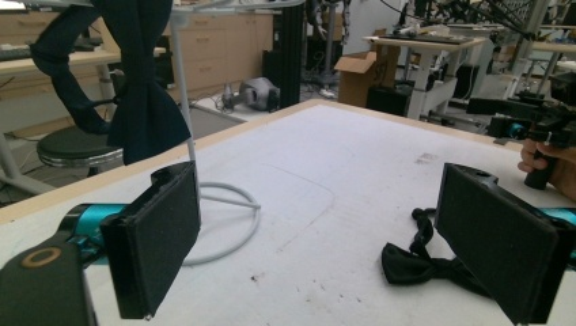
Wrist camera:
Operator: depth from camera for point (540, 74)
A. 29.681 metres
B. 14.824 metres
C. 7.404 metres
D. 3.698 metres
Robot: D.
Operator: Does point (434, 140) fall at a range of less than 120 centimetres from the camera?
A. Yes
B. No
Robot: A.
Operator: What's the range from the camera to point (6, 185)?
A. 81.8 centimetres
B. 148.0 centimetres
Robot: B.
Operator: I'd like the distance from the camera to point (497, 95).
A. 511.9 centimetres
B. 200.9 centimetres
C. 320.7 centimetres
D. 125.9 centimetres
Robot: C.
